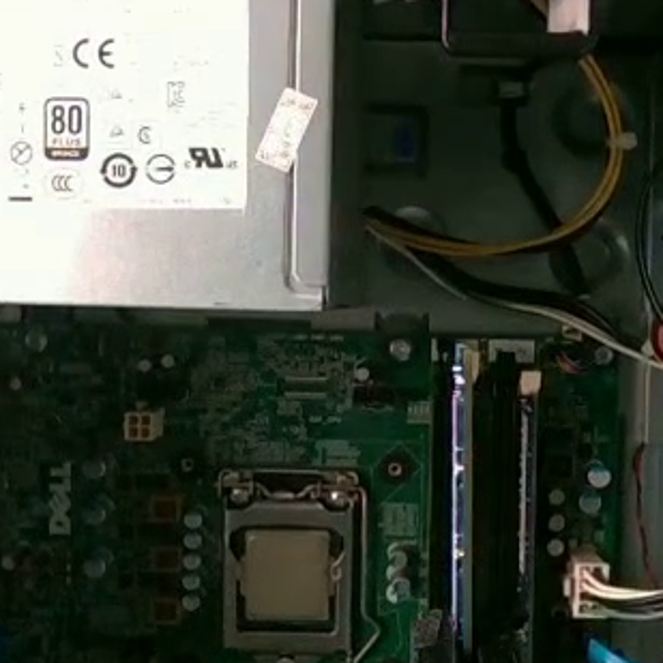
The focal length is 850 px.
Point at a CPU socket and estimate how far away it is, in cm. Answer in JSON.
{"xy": [292, 520], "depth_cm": 30.2}
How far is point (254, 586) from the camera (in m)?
0.30
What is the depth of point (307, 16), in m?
0.16
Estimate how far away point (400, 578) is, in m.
0.30
